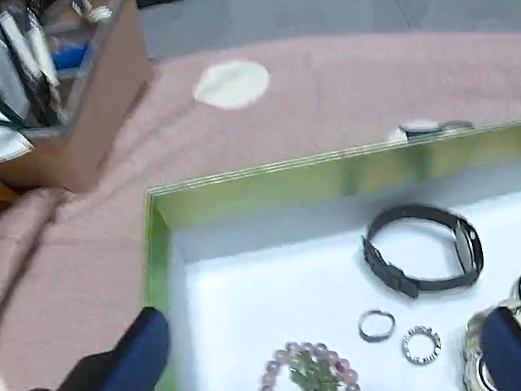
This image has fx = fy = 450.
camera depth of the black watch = 25.2 cm
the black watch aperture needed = 6.8 cm
